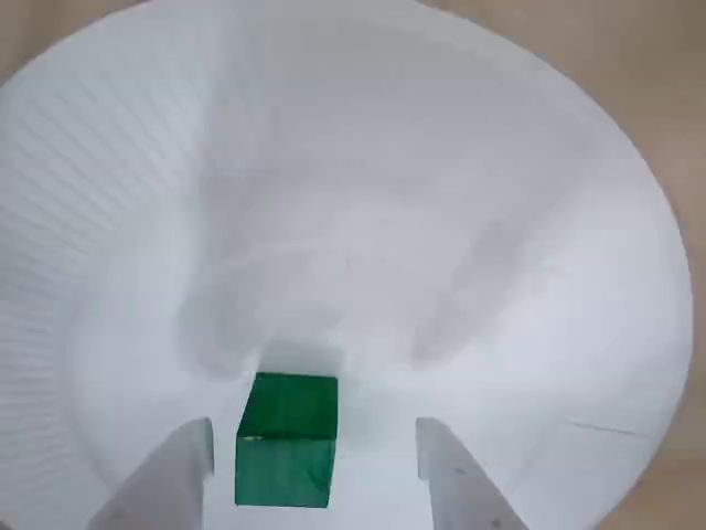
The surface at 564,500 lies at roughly 10 centimetres from the camera.
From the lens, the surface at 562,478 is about 10 centimetres away.
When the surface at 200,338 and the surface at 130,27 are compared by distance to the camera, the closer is the surface at 130,27.
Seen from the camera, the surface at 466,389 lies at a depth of 10 centimetres.
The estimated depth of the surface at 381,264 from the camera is 9 centimetres.
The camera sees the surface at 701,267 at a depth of 10 centimetres.
